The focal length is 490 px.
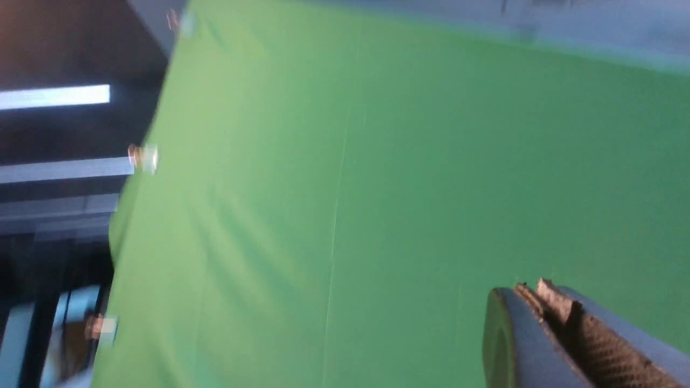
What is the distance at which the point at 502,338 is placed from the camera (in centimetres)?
10.4

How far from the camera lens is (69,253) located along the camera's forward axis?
2594mm

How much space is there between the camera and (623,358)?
8.5cm

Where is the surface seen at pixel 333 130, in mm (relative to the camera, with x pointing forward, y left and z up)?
(370, 11, 53)

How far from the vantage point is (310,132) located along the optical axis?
0.374m

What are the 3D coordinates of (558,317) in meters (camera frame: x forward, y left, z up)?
(0.100, -0.043, -0.024)

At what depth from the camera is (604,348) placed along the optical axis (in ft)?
0.293

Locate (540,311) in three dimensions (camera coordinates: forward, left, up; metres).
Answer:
(0.102, -0.040, -0.023)

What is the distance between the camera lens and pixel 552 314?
10.1cm

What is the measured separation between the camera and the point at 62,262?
2.591 metres

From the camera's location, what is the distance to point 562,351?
89 millimetres

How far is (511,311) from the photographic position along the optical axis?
10.1 cm
